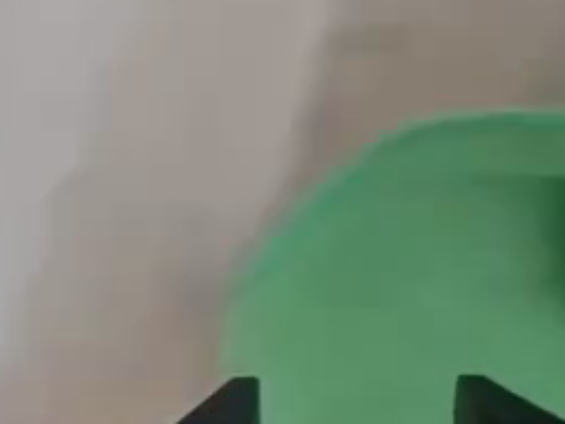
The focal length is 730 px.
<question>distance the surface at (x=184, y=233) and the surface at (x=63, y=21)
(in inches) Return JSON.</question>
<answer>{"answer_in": 2}</answer>
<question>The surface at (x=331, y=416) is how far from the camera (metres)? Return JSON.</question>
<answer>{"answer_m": 0.17}</answer>
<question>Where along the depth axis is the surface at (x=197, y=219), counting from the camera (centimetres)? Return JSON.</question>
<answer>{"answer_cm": 17}</answer>
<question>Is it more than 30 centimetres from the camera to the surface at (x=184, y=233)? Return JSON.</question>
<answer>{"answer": false}</answer>
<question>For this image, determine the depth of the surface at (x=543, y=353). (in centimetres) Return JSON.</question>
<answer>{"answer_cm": 18}</answer>
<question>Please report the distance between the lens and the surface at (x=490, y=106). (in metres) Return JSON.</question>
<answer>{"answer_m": 0.19}</answer>
